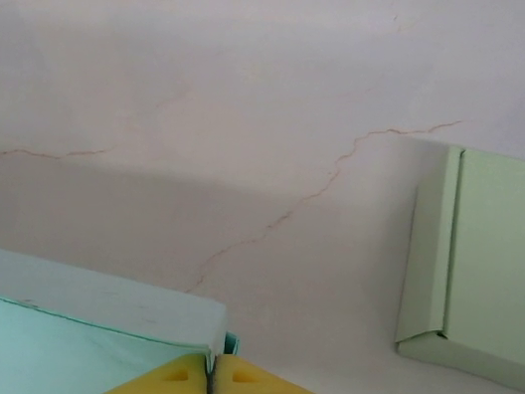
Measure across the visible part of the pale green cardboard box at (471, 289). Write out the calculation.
Actual size ≈ 10.8 cm
Edges: (460, 368), (491, 154)
Size in pixels = √((491 - 460)² + (368 - 154)²) = 216 px
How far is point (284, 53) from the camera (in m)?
0.282
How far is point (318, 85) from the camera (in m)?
0.270
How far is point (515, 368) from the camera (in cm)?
16.7
